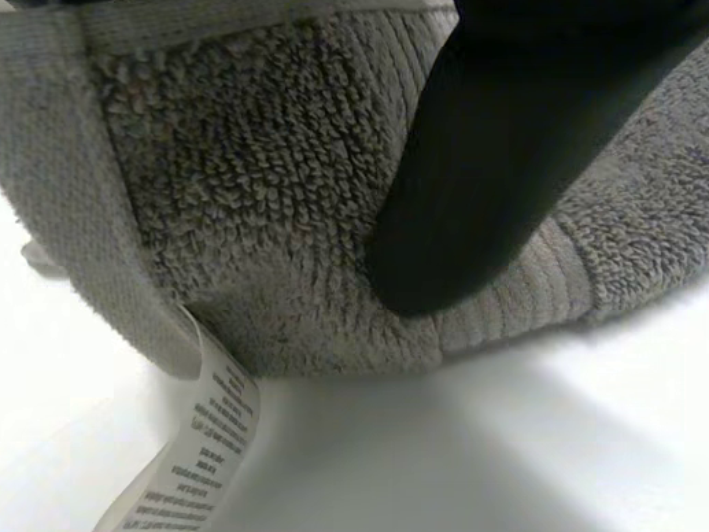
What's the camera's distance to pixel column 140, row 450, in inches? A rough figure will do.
About 7 in.
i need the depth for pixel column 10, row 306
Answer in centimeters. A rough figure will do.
About 26 cm.
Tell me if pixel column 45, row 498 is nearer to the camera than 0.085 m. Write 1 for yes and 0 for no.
0
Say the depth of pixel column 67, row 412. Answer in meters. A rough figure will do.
About 0.19 m.
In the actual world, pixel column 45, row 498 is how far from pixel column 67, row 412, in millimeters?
About 34 mm.
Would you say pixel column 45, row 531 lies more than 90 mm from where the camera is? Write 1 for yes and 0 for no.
1
